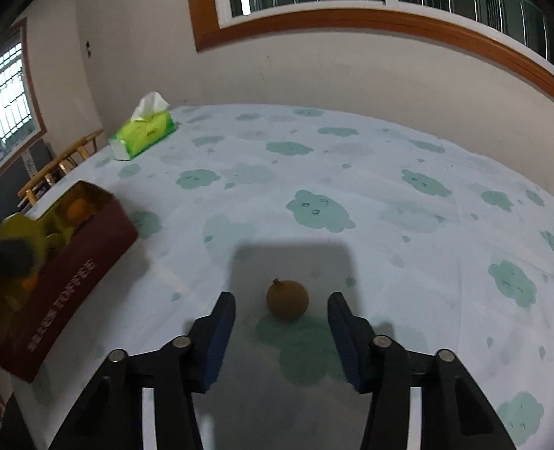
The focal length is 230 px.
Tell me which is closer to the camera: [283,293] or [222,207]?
[283,293]

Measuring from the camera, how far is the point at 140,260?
7.21 inches

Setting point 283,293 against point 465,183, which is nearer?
point 283,293

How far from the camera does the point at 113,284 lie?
0.165 metres

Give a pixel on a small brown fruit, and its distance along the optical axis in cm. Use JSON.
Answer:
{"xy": [286, 300], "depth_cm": 12.5}

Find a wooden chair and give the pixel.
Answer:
[58, 163]

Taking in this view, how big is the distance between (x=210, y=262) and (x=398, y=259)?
14.7 cm

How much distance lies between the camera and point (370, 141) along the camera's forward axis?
31.5 centimetres

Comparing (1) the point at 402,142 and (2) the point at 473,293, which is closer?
(2) the point at 473,293

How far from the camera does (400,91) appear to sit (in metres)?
0.477

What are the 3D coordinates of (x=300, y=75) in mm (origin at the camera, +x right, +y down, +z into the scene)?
(72, -475, 615)

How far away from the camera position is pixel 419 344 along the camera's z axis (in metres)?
0.108

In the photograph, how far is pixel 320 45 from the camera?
516mm

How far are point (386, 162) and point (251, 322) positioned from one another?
9.74 inches

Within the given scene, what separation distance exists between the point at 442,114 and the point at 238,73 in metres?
0.707

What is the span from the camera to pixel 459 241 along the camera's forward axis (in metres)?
0.160

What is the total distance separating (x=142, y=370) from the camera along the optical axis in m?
0.059

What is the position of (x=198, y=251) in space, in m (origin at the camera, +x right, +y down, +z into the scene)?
(-0.066, 0.022, 0.184)

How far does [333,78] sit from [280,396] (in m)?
0.723
